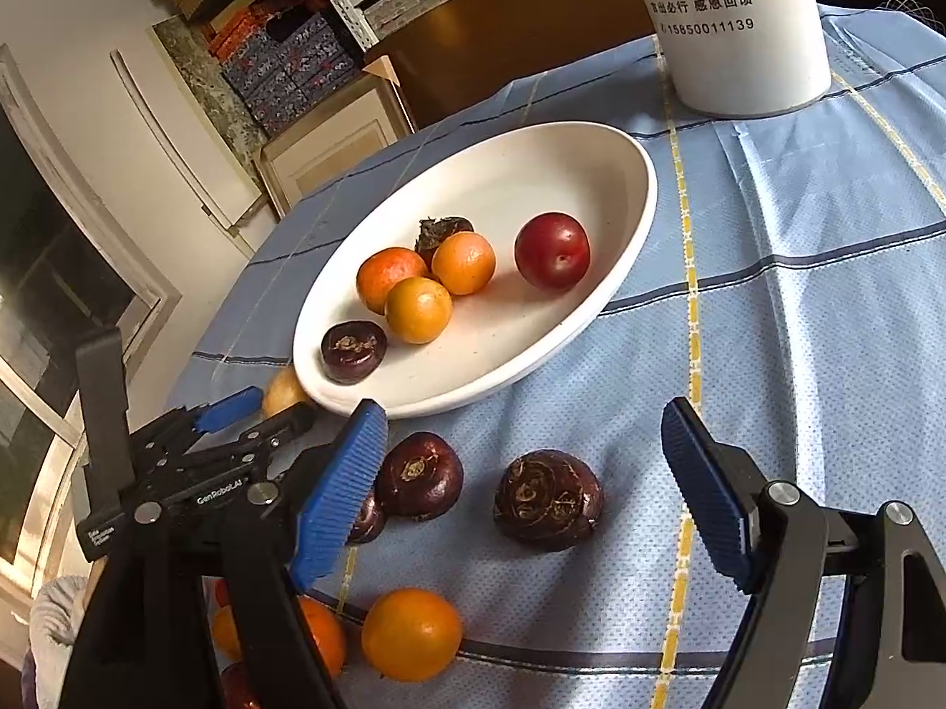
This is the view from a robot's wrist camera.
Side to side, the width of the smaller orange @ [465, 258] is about 4 centimetres.
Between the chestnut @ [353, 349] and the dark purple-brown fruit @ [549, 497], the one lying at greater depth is the chestnut.
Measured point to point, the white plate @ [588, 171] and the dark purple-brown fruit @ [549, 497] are 22 centimetres apart.
